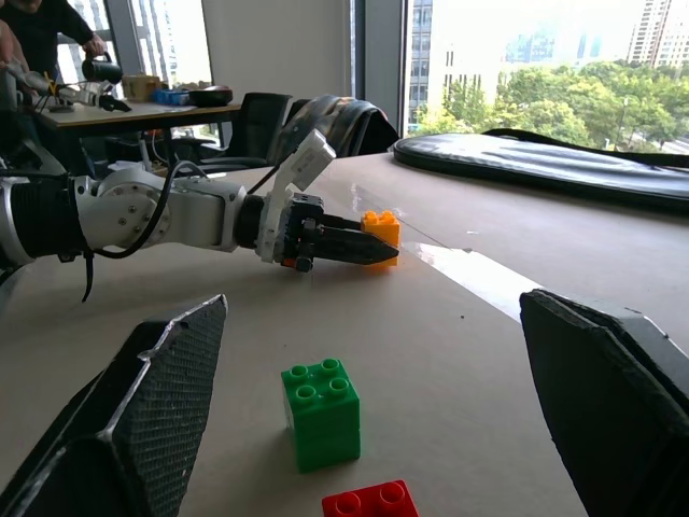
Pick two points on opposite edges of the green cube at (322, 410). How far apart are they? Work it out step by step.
Real span ≈ 4.9 cm
Edge pixels: (313, 364), (334, 464)
Apparent span = √((334 − 313)² + (464 − 364)²) = 102 px
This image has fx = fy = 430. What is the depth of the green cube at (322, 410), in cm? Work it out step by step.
Depth = focal length × real span / apparent span = 430 × 4.9 / 102 = 20.7 cm
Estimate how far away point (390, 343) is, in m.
0.29
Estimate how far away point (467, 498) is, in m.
0.18
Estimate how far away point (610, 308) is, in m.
0.08
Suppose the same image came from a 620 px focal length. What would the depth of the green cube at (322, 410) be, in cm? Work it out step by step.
Depth = focal length × real span / apparent span = 620 × 4.9 / 102 = 29.8 cm
